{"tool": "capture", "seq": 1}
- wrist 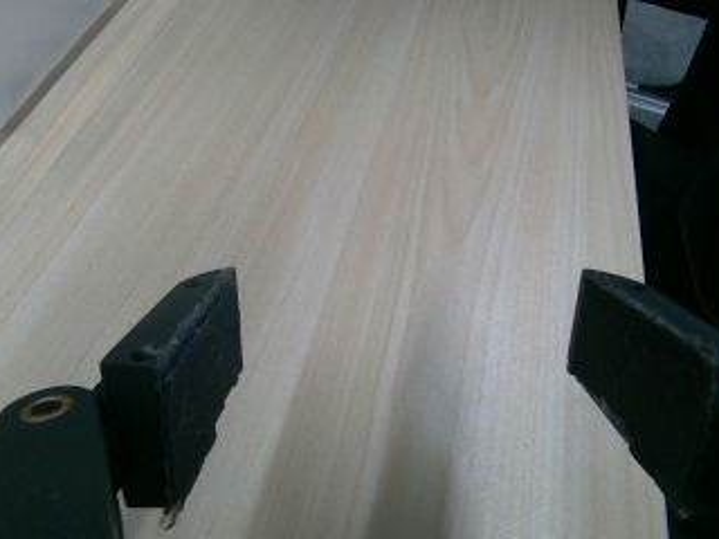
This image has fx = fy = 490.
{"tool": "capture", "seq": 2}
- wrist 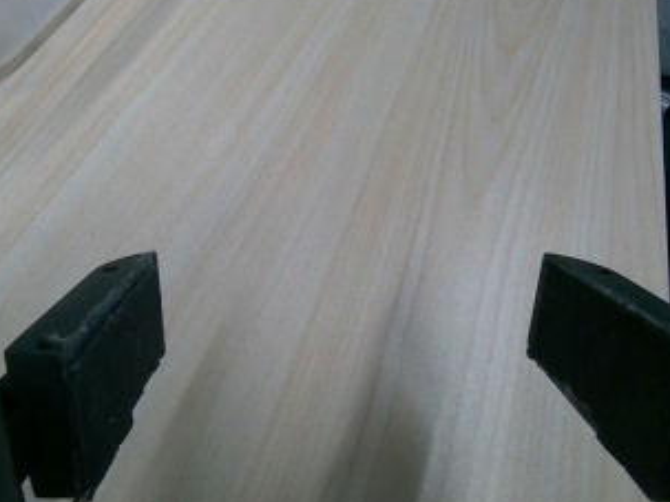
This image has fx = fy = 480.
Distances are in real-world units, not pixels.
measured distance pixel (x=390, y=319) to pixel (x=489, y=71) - 12.1cm
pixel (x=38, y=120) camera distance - 14.7cm
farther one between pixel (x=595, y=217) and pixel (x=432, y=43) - pixel (x=432, y=43)
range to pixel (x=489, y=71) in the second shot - 20.1cm
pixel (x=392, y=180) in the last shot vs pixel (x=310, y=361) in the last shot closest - pixel (x=310, y=361) in the last shot
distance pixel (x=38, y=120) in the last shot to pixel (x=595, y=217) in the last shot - 19.0cm
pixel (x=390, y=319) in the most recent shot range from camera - 13.9cm
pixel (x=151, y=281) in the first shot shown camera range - 14.9cm
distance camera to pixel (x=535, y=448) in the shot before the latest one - 13.8cm
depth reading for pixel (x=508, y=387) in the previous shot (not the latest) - 14.6cm
